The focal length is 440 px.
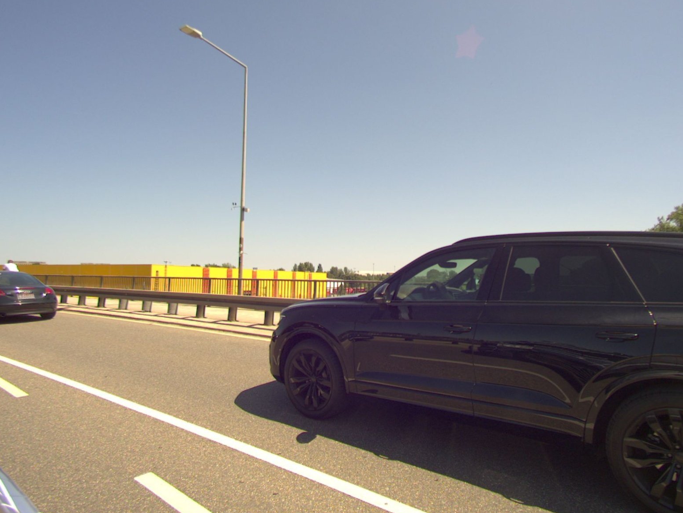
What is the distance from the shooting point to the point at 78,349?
793 cm

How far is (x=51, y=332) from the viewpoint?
1019 centimetres

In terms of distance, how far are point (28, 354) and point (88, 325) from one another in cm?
391

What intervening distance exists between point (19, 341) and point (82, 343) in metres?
1.64

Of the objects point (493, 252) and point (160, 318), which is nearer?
point (493, 252)

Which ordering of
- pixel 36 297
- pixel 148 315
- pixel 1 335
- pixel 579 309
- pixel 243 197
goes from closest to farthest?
1. pixel 579 309
2. pixel 1 335
3. pixel 36 297
4. pixel 148 315
5. pixel 243 197

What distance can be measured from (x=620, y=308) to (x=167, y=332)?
927 cm

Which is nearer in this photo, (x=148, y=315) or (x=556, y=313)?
(x=556, y=313)

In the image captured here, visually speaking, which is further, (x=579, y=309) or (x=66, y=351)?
(x=66, y=351)

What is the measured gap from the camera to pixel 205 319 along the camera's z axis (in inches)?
462

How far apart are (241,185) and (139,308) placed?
216 inches

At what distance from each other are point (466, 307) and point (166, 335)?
796cm

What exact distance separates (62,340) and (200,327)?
2.74 m

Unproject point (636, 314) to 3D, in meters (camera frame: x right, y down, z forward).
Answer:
(1.77, 0.33, 2.62)

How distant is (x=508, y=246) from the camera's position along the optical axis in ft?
11.2

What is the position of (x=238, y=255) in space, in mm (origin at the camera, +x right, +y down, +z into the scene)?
(-3569, -43, 15379)

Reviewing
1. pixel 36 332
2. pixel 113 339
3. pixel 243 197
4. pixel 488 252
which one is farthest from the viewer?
pixel 243 197

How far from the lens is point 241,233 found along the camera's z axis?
1547 cm

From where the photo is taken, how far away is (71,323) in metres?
11.8

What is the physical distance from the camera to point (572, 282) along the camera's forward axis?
2953 mm

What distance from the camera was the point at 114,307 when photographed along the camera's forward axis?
15598 millimetres

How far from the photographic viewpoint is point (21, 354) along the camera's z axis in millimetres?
7514

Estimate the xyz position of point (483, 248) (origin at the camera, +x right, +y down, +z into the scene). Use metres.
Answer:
(1.15, -0.06, 3.55)
